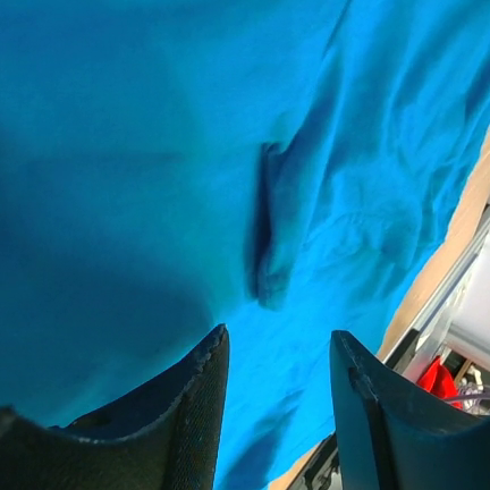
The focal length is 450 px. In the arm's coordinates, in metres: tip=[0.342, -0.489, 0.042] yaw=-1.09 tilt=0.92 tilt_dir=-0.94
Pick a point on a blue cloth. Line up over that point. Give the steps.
Blue cloth: at (155, 170)
Going straight down, the gripper lands at: (237, 302)
Error right in the picture ≈ -0.022 m
Error up in the picture ≈ 0.064 m
Picture right, in the arm's axes = (cos(yaw), sin(yaw)) = (cos(-1.09), sin(-1.09)) = (0.462, -0.887)
Picture up, in the arm's axes = (-sin(yaw), cos(yaw)) = (0.887, 0.462)
Move = error right · picture right + error up · picture up = -0.022 · (0.462, -0.887) + 0.064 · (0.887, 0.462) = (0.047, 0.049) m
New position = tip + move = (0.342, -0.489) + (0.047, 0.049) = (0.389, -0.440) m
Length of the move = √(0.047² + 0.049²) = 0.068 m
Lined up before the move (within 0.02 m)? 0.068 ≥ 0.02, so no
